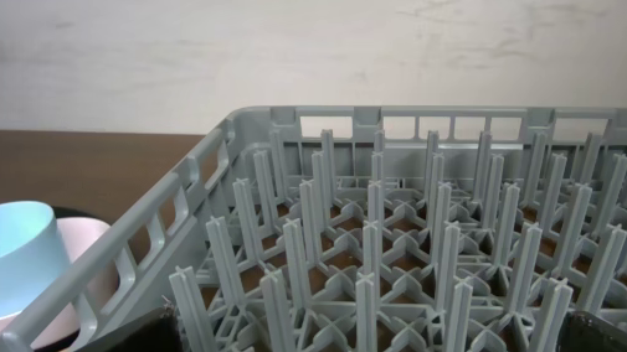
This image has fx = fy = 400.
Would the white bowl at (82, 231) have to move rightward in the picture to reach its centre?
yes
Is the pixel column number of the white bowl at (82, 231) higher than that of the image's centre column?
no
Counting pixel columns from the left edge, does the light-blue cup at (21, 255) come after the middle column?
no
